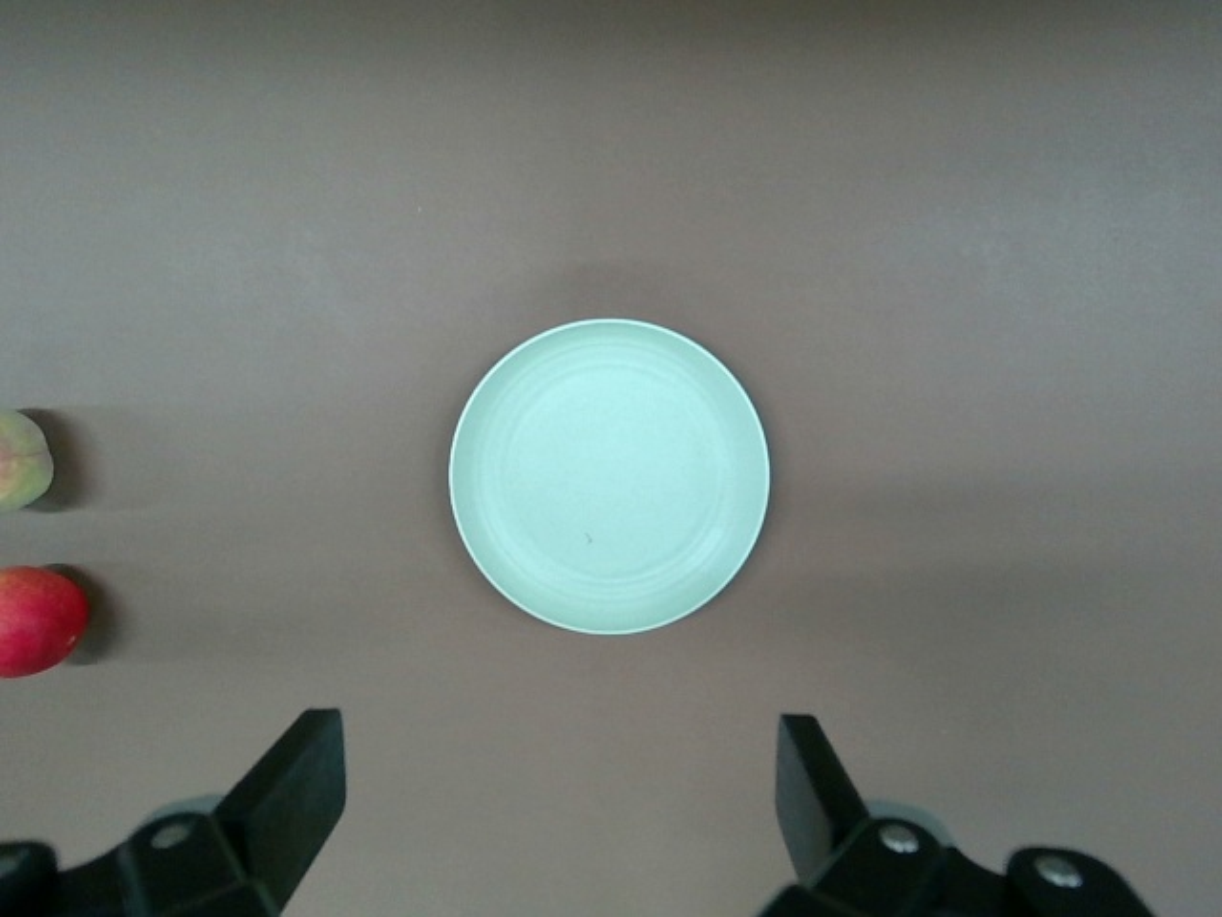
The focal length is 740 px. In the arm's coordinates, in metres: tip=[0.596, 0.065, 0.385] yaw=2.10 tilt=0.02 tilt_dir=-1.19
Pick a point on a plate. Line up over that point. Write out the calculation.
Plate: at (608, 453)
Spot straight below the gripper: (607, 485)
Error right in the picture ≈ 0.001 m
Error up in the picture ≈ 0.024 m
Picture right, in the arm's axes = (cos(yaw), sin(yaw)) = (cos(2.10), sin(2.10)) = (-0.505, 0.863)
Picture up, in the arm's axes = (-sin(yaw), cos(yaw)) = (-0.863, -0.505)
Move = error right × picture right + error up × picture up = 0.001 × (-0.505, 0.863) + 0.024 × (-0.863, -0.505) = (-0.021, -0.011) m
New position = tip + move = (0.596, 0.065) + (-0.021, -0.011) = (0.575, 0.054) m
Length of the move = √((-0.021)² + (-0.011)²) = 0.024 m
Already lined up (within 0.02 m)? 0.024 ≥ 0.02, so no
